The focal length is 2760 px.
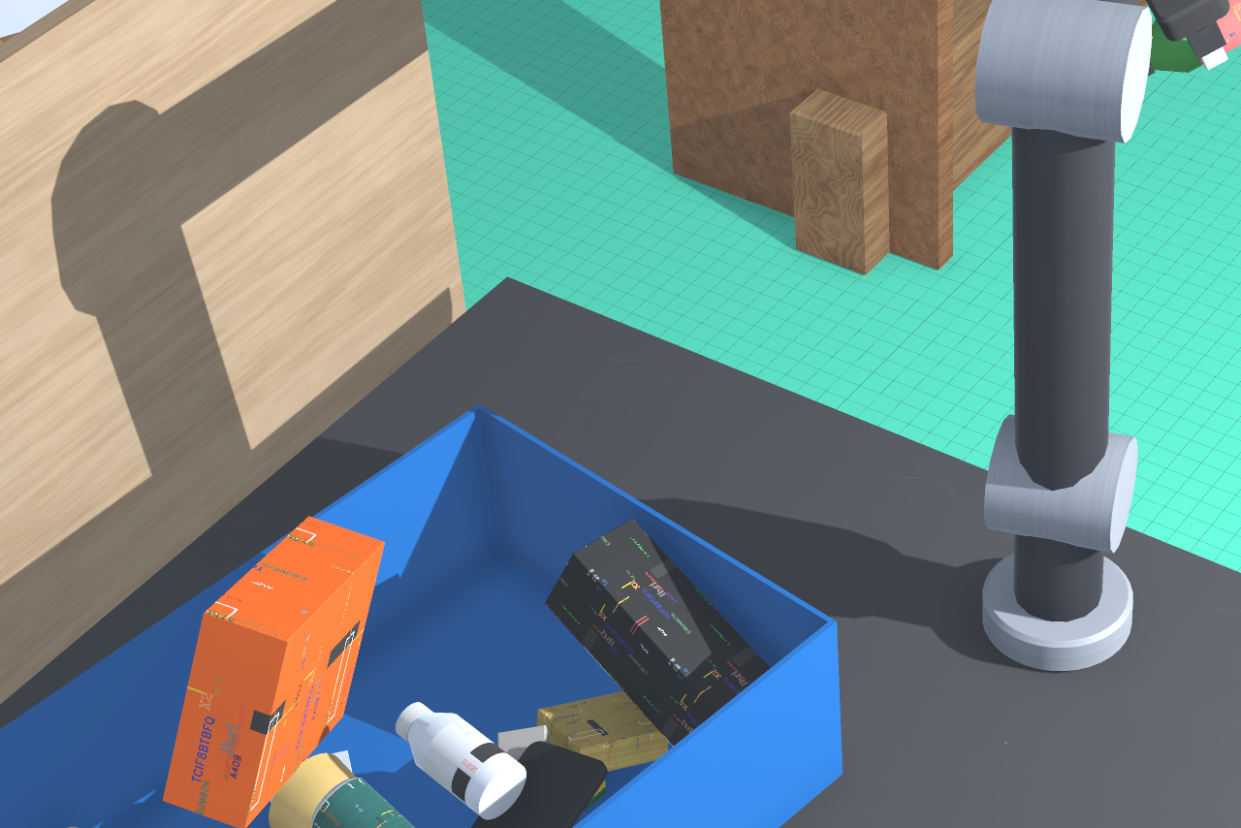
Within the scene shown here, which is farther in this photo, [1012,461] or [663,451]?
[663,451]

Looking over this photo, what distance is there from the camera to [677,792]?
2025mm

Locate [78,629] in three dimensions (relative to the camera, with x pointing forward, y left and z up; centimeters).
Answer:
(249.9, 49.1, -19.5)

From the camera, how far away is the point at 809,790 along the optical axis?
2.168 meters

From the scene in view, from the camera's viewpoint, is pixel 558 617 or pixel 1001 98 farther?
pixel 558 617

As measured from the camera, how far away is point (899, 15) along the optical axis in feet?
11.438

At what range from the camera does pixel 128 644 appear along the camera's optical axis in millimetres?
2129

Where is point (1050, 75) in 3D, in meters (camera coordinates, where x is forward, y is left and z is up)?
(1.872, -0.292, 0.230)

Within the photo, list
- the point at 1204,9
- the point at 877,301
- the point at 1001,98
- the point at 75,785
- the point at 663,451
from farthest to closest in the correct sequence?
the point at 877,301, the point at 663,451, the point at 1204,9, the point at 75,785, the point at 1001,98

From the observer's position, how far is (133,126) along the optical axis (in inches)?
91.69

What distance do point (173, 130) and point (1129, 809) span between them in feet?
3.220

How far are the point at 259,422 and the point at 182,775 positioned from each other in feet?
2.161

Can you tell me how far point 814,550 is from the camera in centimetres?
239.6

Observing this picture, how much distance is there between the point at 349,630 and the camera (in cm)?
212.8

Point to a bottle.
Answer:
(461, 759)

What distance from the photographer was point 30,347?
232.0 cm

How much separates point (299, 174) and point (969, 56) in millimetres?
1451

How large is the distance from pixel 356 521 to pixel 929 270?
1609 mm
